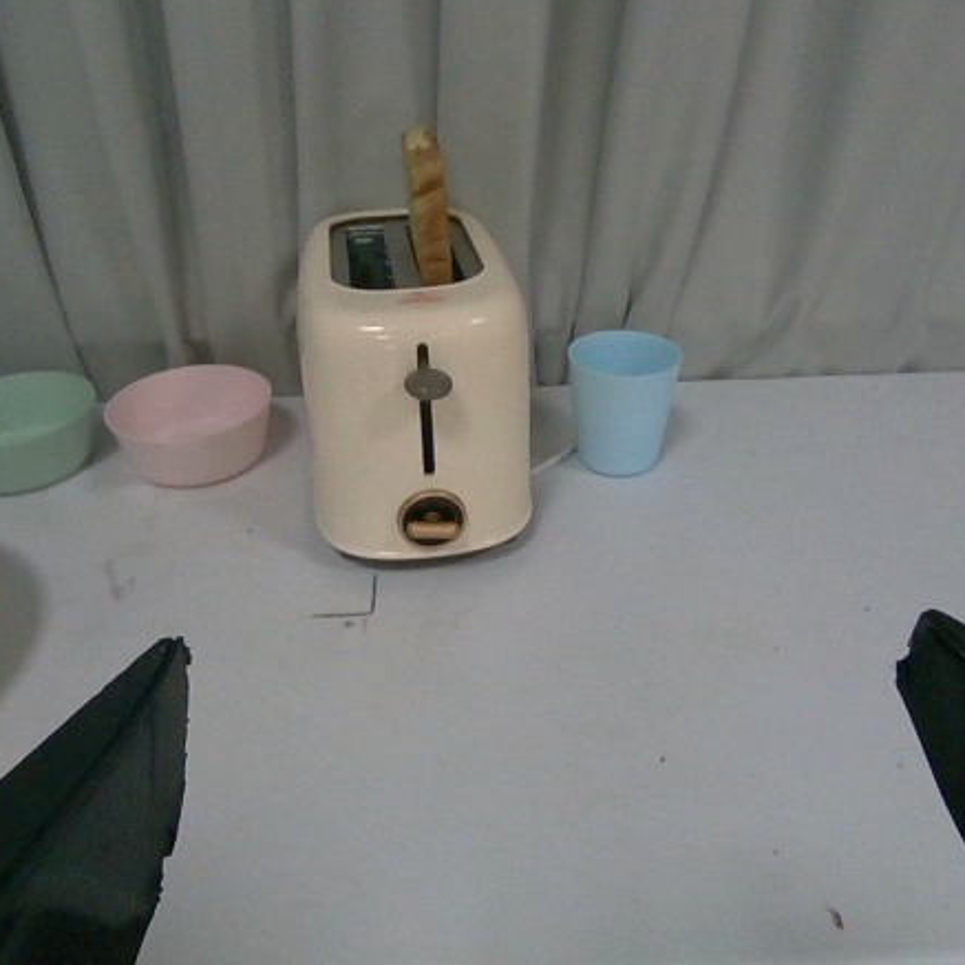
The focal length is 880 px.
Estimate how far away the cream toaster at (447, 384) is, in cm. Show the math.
Physical span ~ 12.6 cm
Opposite edges: (304, 386), (529, 383)
Apparent span = sqrt((529 - 304)**2 + (386 - 383)**2) = 225 px
Depth = focal length * physical span / apparent span = 880 * 12.6 / 225 = 49.3 cm
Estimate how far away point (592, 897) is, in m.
0.353
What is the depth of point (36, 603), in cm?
51.3
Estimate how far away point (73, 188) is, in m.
0.627
